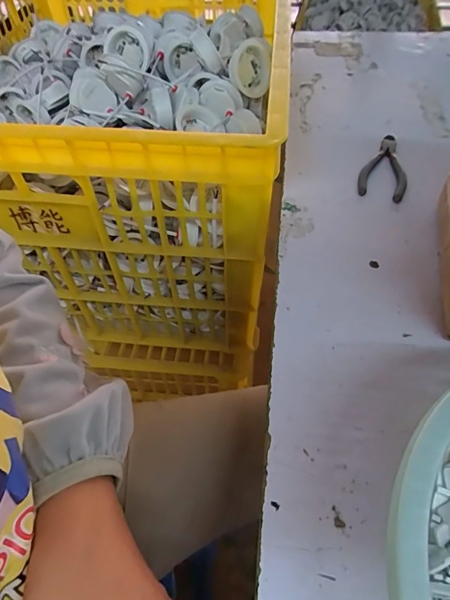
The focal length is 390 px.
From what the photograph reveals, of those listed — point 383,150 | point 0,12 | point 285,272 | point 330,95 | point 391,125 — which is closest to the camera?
point 285,272

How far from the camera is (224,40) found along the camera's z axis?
709mm

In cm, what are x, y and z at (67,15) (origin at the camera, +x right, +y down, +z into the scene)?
(-41.9, -75.6, 103.8)

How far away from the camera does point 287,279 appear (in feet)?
1.188

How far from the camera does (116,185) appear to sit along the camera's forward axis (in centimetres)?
46.5

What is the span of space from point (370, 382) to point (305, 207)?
0.211 m

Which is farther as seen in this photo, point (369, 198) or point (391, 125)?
point (391, 125)

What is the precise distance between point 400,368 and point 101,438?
0.733ft

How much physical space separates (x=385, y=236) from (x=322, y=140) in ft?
0.647

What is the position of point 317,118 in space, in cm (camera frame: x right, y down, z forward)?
(13.0, -25.4, 54.7)

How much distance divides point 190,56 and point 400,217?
1.471 feet

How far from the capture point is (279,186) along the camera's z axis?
0.545 metres

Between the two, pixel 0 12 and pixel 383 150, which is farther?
pixel 0 12

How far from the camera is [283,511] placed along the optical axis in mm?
245

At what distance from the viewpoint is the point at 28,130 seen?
39.9cm

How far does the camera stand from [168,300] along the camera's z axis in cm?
63.5

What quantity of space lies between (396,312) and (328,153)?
0.258 metres

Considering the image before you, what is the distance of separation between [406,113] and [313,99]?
0.134m

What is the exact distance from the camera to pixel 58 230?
53.5 centimetres

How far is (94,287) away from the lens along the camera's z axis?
636mm

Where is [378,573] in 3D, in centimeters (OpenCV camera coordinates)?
(8.8, 15.6, 22.3)

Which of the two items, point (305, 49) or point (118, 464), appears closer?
point (118, 464)

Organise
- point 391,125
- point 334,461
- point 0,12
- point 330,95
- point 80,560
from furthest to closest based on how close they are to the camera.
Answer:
point 0,12, point 330,95, point 391,125, point 334,461, point 80,560
